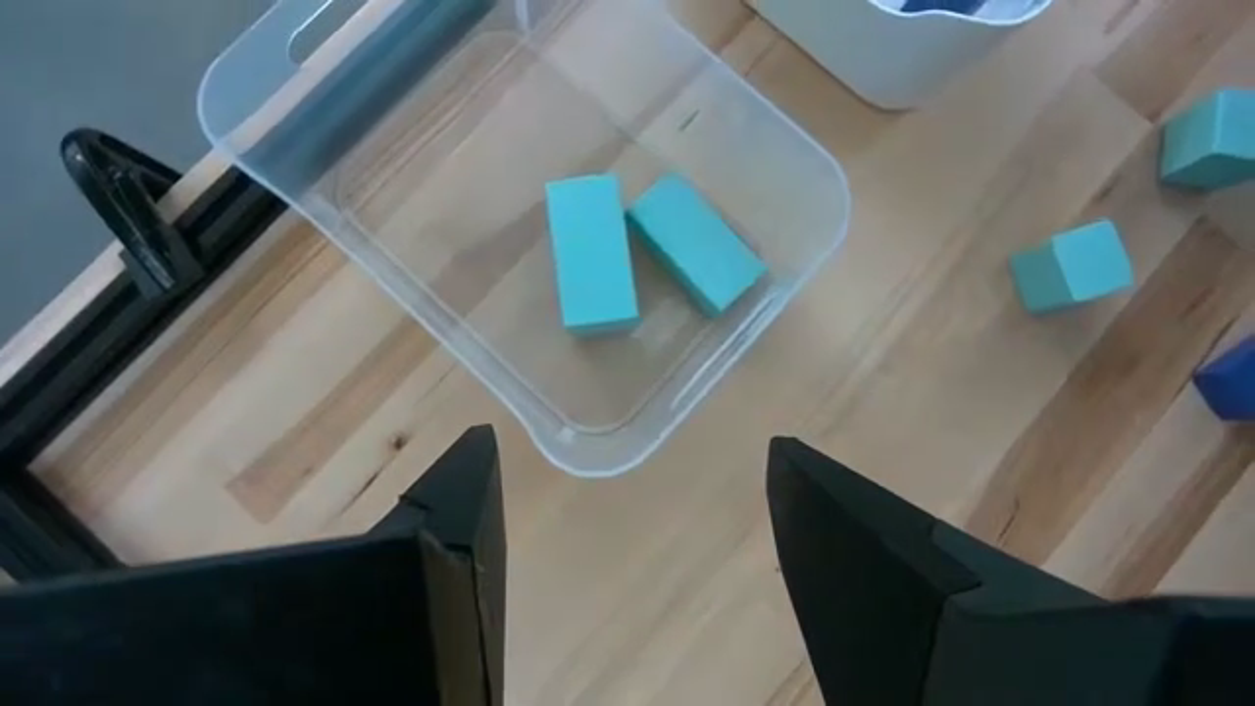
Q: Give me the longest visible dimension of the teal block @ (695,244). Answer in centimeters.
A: 5.9cm.
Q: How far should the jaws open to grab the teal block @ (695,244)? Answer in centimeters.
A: About 3.1cm across.
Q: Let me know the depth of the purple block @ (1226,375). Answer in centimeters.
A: Maybe 28.4cm.
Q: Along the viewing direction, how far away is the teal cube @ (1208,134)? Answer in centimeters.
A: It's 28.1cm away.
